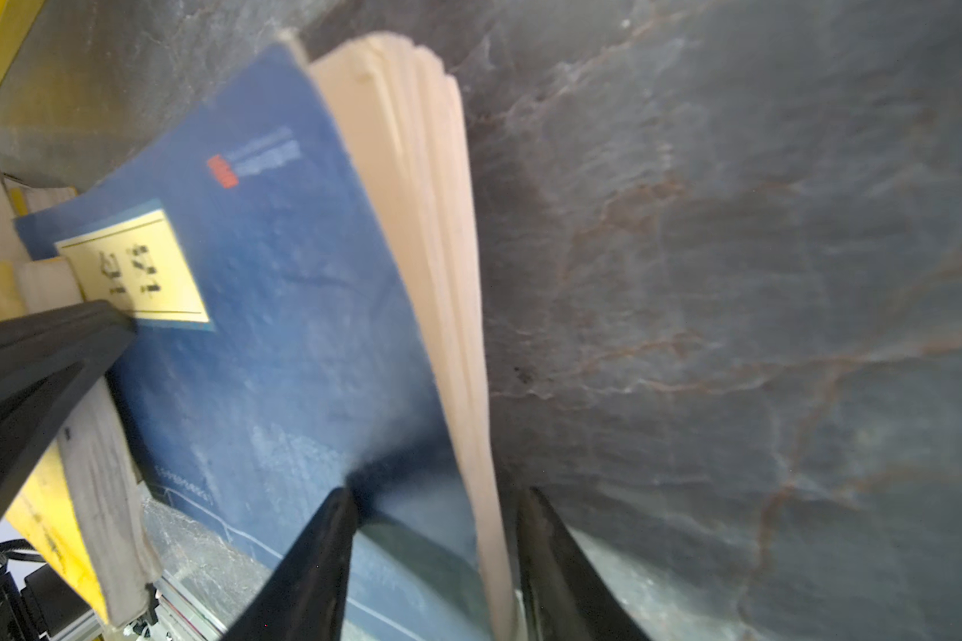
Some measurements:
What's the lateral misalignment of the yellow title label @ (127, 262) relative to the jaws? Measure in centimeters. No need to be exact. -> Left: 10cm
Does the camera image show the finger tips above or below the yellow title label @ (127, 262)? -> Below
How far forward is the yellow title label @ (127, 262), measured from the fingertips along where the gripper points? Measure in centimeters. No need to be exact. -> 5cm
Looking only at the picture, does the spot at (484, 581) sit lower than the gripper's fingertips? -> Yes
